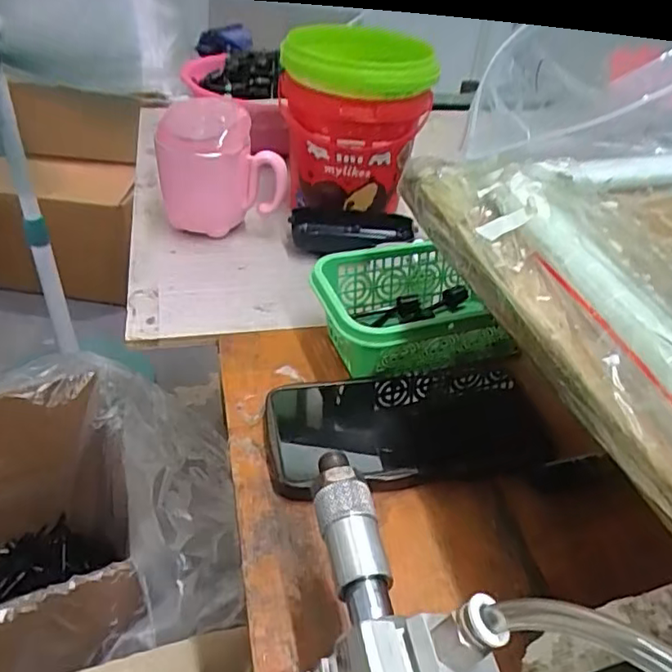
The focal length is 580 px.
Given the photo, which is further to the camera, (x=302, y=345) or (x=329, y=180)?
(x=329, y=180)

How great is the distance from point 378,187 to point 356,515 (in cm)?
36.5

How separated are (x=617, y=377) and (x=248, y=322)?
28.6 cm

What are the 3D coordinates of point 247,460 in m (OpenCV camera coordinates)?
(-0.051, 0.072, 0.337)

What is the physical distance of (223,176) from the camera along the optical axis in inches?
19.44

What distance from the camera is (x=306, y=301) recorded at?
1.476 feet

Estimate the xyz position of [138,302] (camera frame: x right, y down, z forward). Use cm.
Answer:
(-15.3, -2.6, 45.3)

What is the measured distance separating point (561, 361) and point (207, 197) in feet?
1.28

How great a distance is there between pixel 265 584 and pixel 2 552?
751mm

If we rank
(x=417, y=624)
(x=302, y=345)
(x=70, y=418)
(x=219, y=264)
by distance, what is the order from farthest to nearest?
(x=70, y=418) > (x=219, y=264) > (x=302, y=345) > (x=417, y=624)

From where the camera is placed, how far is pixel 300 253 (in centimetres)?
51.9

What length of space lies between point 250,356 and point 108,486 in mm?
533

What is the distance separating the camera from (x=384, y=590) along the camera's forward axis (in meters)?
0.21

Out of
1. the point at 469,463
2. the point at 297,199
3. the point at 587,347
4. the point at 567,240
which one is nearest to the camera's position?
the point at 587,347

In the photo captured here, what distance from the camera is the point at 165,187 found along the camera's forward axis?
1.803 ft

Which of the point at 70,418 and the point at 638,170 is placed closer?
the point at 638,170

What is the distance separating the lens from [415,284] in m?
0.44

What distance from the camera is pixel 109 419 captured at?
69.8cm

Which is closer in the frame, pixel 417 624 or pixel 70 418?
pixel 417 624

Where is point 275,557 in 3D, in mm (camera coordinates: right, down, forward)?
(-30, 111, 292)

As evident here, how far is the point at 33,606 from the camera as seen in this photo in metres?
0.51

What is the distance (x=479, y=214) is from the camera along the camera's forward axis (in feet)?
0.96

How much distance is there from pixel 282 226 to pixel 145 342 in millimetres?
177
